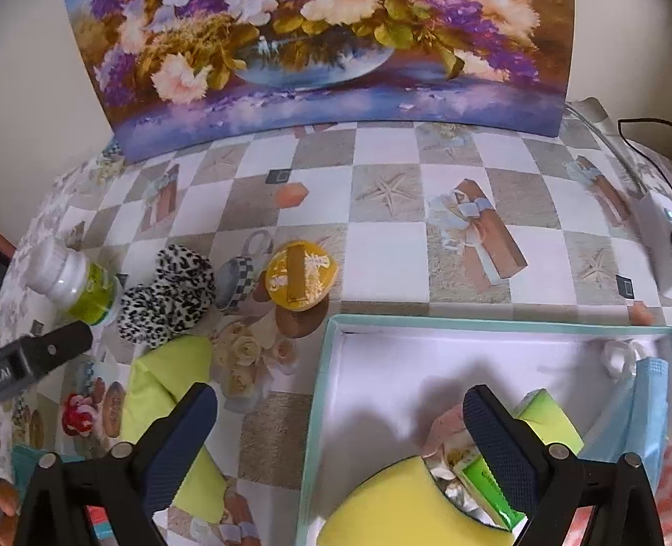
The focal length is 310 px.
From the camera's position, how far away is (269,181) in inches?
11.38

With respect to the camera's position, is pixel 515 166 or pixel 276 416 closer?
pixel 276 416

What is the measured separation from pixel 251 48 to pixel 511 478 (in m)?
0.386

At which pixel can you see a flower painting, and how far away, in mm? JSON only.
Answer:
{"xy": [322, 36], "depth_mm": 243}

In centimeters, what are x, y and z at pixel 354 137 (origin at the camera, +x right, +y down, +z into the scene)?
(1.9, -14.3, 30.1)

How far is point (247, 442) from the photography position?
0.181 m

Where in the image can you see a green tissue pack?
[486,479]

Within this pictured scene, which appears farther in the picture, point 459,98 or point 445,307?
point 459,98

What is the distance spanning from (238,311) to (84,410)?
0.188 metres

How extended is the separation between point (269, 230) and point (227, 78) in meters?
0.203

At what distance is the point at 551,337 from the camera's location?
0.559 ft

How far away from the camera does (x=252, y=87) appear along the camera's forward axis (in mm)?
294

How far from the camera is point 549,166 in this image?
0.812 ft

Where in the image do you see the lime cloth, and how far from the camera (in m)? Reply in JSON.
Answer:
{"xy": [167, 385], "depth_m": 0.198}

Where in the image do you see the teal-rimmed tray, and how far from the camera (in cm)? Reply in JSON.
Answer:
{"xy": [327, 395], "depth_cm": 17.8}

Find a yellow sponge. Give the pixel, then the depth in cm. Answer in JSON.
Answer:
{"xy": [392, 529], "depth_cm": 10.7}

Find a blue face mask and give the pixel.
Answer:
(641,410)

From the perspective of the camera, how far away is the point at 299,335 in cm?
21.2

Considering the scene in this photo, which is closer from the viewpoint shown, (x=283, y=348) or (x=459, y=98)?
(x=283, y=348)

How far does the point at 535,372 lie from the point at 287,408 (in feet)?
0.561

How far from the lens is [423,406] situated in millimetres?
172

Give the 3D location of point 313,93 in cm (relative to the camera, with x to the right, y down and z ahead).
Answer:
(-2.5, -19.8, 29.5)

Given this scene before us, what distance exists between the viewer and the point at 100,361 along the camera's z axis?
23.1cm
